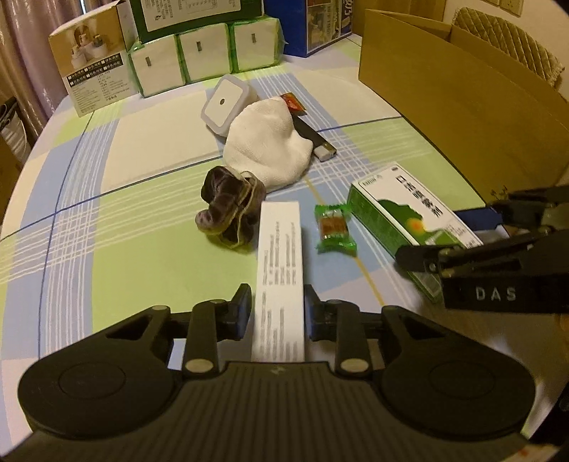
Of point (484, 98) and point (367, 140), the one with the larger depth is point (367, 140).
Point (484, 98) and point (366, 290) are 21.8 cm apart.
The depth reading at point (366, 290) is 18.2 cm.
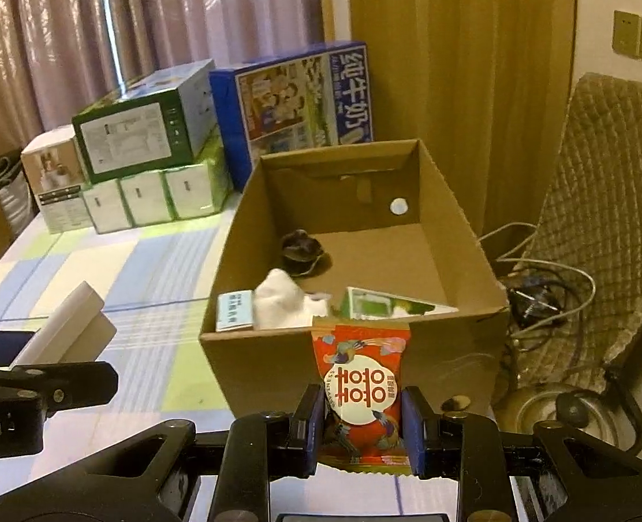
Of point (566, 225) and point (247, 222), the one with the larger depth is point (566, 225).
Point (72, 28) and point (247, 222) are 156.2 cm apart.
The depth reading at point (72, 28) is 133.8 cm.
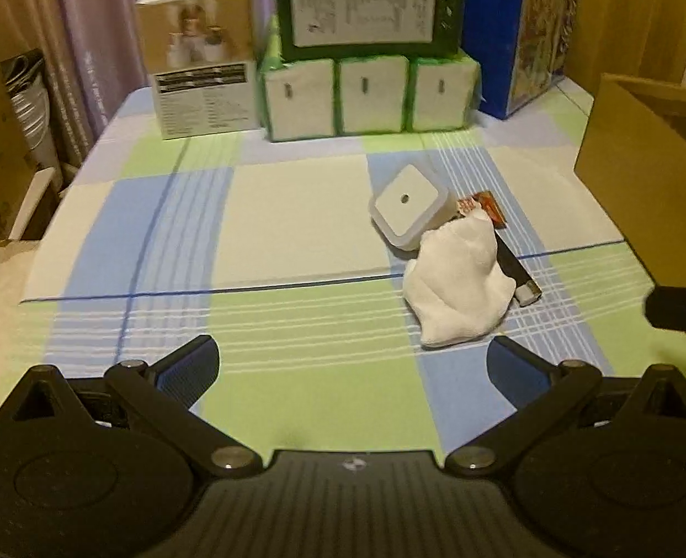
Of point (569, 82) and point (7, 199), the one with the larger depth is point (7, 199).
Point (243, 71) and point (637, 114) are 42.5 cm apart.
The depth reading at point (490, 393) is 25.8 cm.
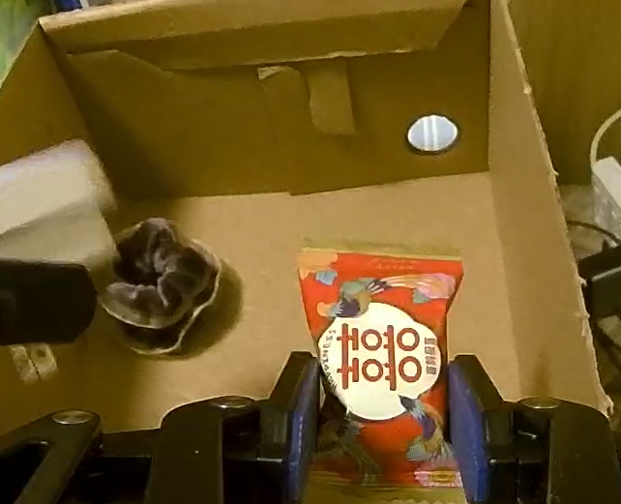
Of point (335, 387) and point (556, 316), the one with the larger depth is point (556, 316).
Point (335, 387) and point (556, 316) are 10.0 cm apart.
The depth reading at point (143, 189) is 40.0 cm.
